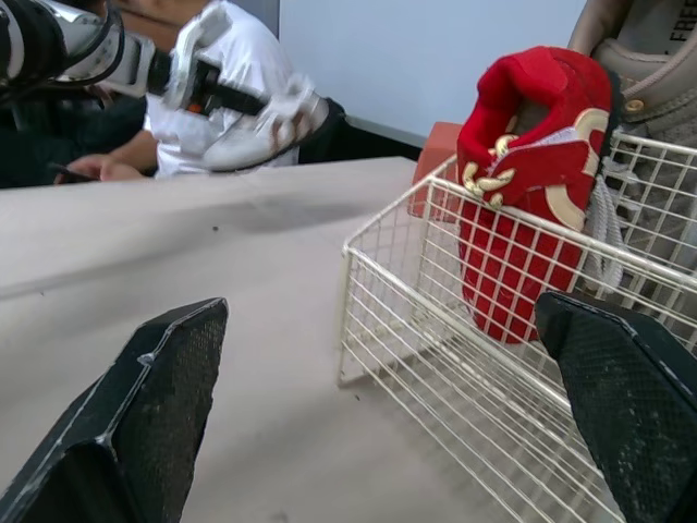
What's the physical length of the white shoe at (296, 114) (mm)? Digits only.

144

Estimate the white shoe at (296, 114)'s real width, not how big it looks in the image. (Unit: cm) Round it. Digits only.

5

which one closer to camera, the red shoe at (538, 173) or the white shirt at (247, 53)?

red shoe

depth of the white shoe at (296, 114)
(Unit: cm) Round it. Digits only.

49

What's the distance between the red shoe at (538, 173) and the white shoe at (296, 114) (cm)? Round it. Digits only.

35

